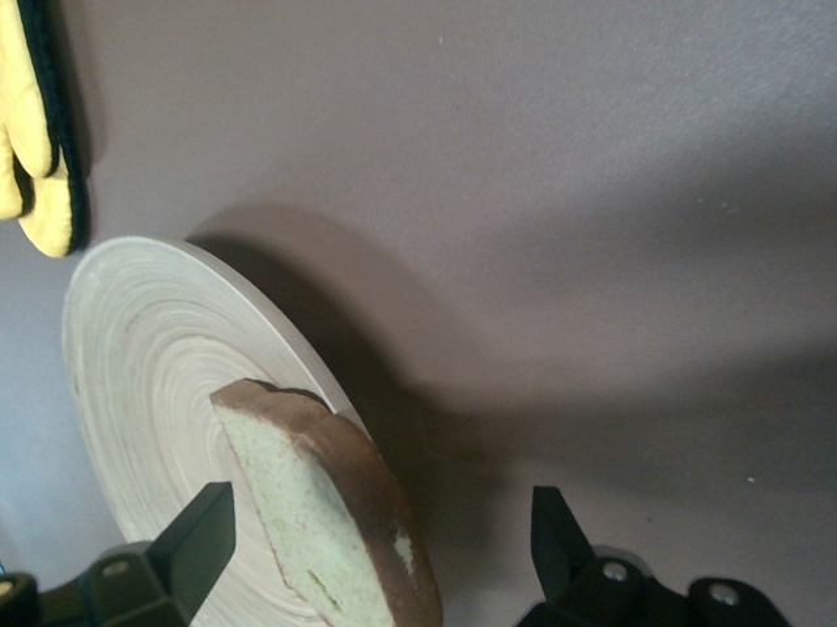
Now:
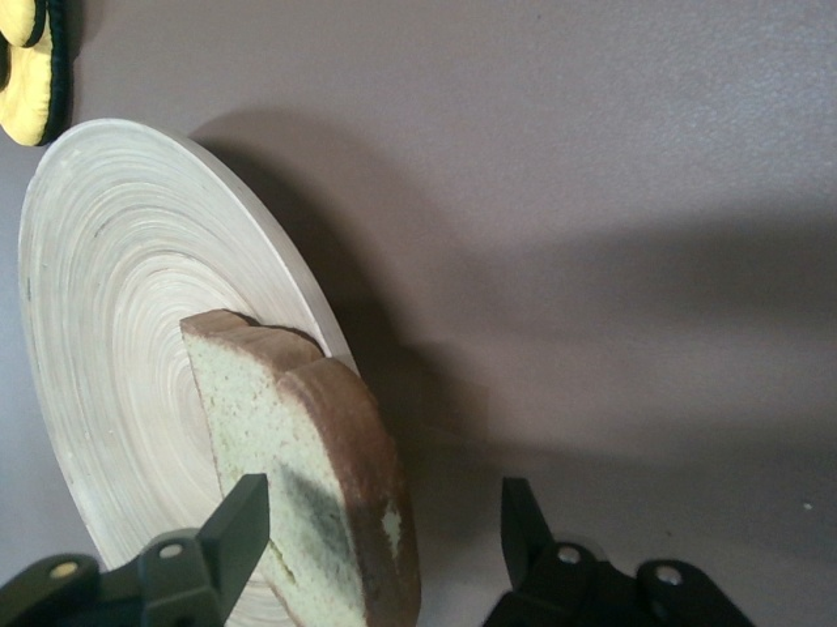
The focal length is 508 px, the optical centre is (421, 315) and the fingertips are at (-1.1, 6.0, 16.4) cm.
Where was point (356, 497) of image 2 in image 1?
[370, 528]
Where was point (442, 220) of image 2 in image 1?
[414, 278]
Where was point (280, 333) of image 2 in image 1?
[293, 398]
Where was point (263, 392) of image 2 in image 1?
[285, 451]
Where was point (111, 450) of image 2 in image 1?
[167, 515]
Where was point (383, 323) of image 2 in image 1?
[381, 371]
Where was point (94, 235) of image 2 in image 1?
[126, 330]
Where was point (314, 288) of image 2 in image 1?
[313, 356]
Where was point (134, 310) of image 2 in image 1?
[168, 388]
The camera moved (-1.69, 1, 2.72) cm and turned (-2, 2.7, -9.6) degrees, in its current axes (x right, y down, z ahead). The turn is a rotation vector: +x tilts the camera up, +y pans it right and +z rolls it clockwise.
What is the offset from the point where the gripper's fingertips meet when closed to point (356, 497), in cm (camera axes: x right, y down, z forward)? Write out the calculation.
Same point in image 1: (370, 528)
Lens distortion: small
Corrected for the turn = (370, 528) rotated by (2, -2.7, 9.6) degrees = (313, 496)
Disparity in x = 313 − 356 = -43 px
Pixels from centre = 313 − 421 = -108 px
Depth = (focal length × move right − pixels from centre × move ahead) / disparity = (508 × (-1.69) − (-108) × 2.72) / (-43) = (-858.52 − (-293.76)) / (-43) = -564.76 / (-43) = 13.1 cm
Right of the camera = (x − centre x) × depth / focal length = (356 − 421) × 13.1 / 508 = -1.7 cm
Down from the camera = (y − centre y) × depth / focal length = (497 − 315) × 13.1 / 508 = 4.7 cm
From the fingertips = (right, down, depth) − fingertips = (-1.7, 4.7, 13.1) − (-1.1, 6.0, 16.4) = (-0.6, -1.3, -3.3) cm
Between the fingers? maybe
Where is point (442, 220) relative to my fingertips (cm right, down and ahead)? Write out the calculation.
Same point in image 1: (414, 278)
Lens distortion: small
Corrected for the turn = (414, 278) rotated by (2, -2.7, 9.6) degrees = (398, 257)
Disparity in x = 398 − 442 = -44 px
Pixels from centre = 398 − 421 = -23 px
Depth = (focal length × move right − pixels from centre × move ahead) / disparity = (508 × (-1.69) − (-23) × 2.72) / (-44) = (-858.52 − (-62.56)) / (-44) = -795.96 / (-44) = 18.1 cm
Right of the camera = (x − centre x) × depth / focal length = (442 − 421) × 18.1 / 508 = 0.7 cm
Down from the camera = (y − centre y) × depth / focal length = (220 − 315) × 18.1 / 508 = -3.4 cm
From the fingertips = (right, down, depth) − fingertips = (0.7, -3.4, 18.1) − (-1.1, 6.0, 16.4) = (1.8, -9.4, 1.7) cm
Between the fingers? no
